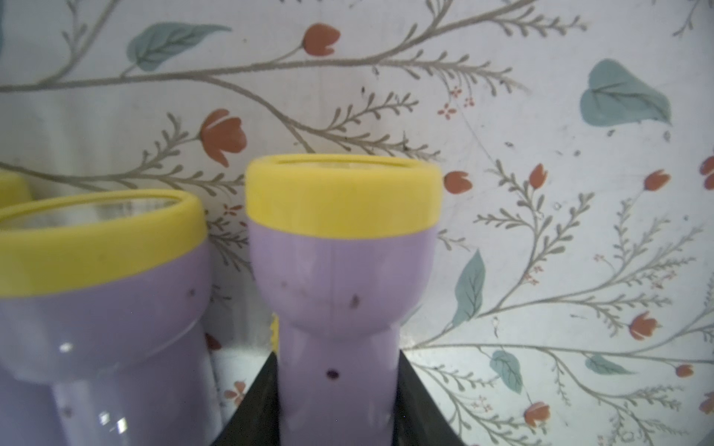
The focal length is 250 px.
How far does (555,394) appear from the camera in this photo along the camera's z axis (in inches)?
4.15

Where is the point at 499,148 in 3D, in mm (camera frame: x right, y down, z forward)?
(53, -22, 83)

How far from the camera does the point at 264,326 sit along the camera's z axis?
0.093 m

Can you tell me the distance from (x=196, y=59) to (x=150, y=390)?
0.297 feet

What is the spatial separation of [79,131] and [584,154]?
0.166 metres

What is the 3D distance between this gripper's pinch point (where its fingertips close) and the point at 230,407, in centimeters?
5.0

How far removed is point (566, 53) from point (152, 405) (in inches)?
6.10

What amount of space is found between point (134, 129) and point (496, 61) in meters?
0.116

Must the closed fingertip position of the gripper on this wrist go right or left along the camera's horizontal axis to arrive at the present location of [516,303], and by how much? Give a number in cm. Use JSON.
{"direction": "right", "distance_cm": 6.8}

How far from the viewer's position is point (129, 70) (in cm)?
7.7

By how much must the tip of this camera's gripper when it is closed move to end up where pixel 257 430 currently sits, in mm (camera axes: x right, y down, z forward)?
(-21, 0, -31)

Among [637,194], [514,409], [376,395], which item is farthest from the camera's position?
[514,409]

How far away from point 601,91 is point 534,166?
27mm

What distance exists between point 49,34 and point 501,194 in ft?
0.493

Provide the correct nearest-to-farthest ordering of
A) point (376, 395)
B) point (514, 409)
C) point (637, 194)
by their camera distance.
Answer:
1. point (376, 395)
2. point (637, 194)
3. point (514, 409)

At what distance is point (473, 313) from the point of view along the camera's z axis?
0.097 meters

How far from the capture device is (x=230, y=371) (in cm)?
9.8

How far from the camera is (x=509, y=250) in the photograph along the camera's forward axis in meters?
0.091

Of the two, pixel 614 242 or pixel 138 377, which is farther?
pixel 614 242

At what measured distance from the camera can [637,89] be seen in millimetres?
78

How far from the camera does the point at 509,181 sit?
85mm

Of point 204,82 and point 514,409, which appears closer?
point 204,82

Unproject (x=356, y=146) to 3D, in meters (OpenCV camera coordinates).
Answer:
(0.005, -0.023, 0.083)

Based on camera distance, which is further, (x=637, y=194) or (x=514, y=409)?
(x=514, y=409)

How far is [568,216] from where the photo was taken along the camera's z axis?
0.289 ft

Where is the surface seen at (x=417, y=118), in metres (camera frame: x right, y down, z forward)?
(0.025, -0.031, 0.081)

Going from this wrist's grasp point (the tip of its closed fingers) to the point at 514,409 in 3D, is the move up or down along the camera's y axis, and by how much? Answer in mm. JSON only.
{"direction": "down", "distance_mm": 25}
